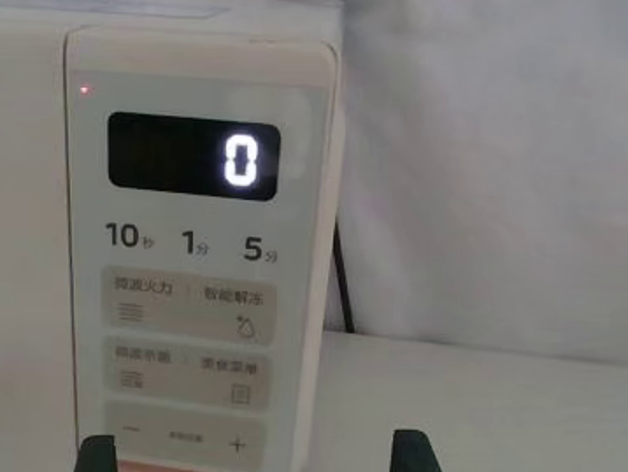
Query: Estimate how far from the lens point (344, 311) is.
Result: 56.7 cm
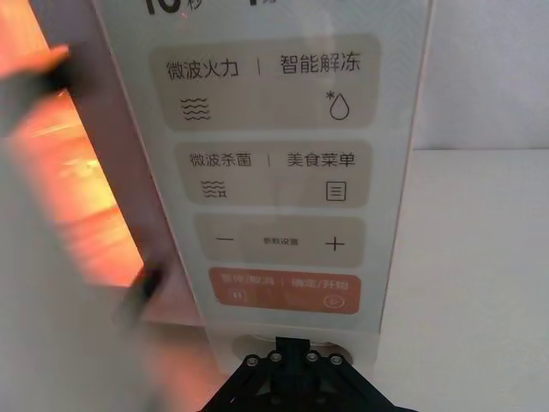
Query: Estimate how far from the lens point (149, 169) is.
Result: 11.1 cm
